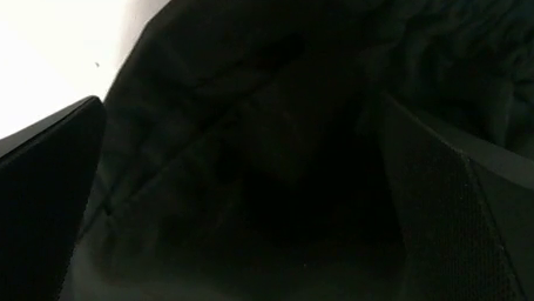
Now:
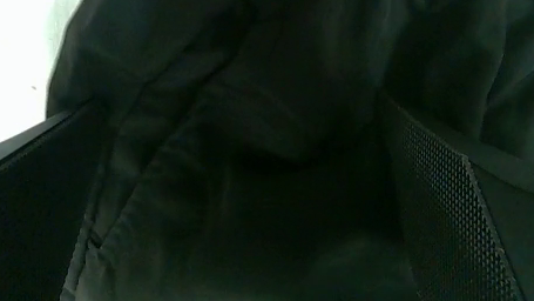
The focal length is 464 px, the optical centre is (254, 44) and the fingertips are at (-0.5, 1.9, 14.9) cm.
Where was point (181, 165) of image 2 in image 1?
[194, 168]
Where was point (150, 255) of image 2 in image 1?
[147, 236]
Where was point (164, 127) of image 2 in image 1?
[193, 130]
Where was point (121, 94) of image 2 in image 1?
[169, 92]
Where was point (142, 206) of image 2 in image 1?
[154, 193]
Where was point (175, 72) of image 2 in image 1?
[219, 83]
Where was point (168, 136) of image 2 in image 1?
[194, 139]
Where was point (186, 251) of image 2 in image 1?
[173, 243]
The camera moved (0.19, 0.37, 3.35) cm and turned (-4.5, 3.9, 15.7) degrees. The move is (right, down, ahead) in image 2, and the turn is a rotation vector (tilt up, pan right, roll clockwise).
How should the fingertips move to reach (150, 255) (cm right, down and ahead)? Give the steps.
Same point in image 1: (147, 236)
Lens distortion: small
Without the rotation = (147, 236) rotated by (4.5, -3.9, -15.7) degrees = (168, 223)
Shift in y = 223 - 255 = -32 px
Pixels from centre = 223 - 44 = 179 px
Depth = (focal length * move down - pixels from centre * move ahead) / shift = (464 * 0.37 - 179 * 3.35) / (-32) = (171.68 - 599.65) / (-32) = -427.97 / (-32) = 13.4 cm
Right of the camera = (x - centre x) * depth / focal length = (150 - 254) * 13.4 / 464 = -3.0 cm
Down from the camera = (y - centre y) * depth / focal length = (255 - 44) * 13.4 / 464 = 6.1 cm
From the fingertips = (right, down, depth) - fingertips = (-3.0, 6.1, 13.4) - (-0.5, 1.9, 14.9) = (-2.5, 4.2, -1.5) cm
Between the fingers? maybe
